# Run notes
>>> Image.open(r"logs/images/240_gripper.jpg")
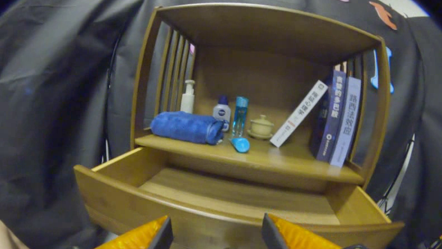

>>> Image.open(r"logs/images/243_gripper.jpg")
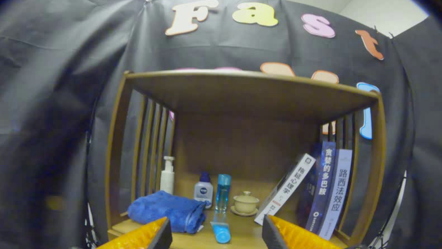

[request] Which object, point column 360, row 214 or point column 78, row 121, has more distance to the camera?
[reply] point column 78, row 121
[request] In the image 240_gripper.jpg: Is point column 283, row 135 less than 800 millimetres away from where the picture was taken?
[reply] yes
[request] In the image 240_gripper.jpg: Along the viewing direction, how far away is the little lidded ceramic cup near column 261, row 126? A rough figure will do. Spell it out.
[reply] five hundred fifty-nine millimetres
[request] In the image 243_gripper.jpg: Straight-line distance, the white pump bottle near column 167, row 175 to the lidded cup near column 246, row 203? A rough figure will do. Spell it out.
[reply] two hundred sixty-two millimetres
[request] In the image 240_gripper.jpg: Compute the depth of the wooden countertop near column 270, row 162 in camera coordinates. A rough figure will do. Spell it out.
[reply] three hundred fifty-nine millimetres
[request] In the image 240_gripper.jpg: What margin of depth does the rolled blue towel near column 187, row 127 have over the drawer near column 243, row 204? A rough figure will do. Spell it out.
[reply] fifty-seven millimetres
